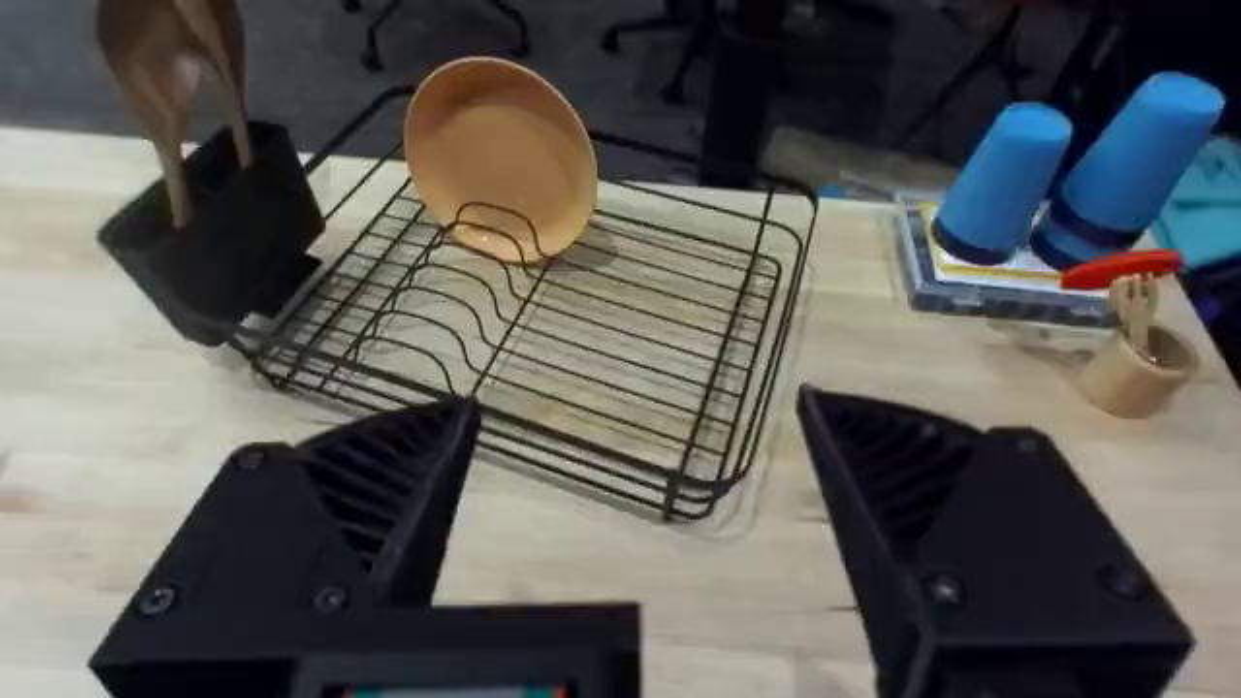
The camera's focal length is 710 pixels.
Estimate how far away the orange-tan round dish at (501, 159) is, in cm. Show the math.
Physical span ≈ 17.1 cm
Opposite edges: (500, 59), (500, 260)
Span in the image = 260 - 59 = 201 px
Distance from the camera = focal length · physical span / span in the image = 710 · 17.1 / 201 = 60.4 cm
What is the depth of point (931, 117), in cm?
238.6
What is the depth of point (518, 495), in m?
0.505
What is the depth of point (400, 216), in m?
0.674
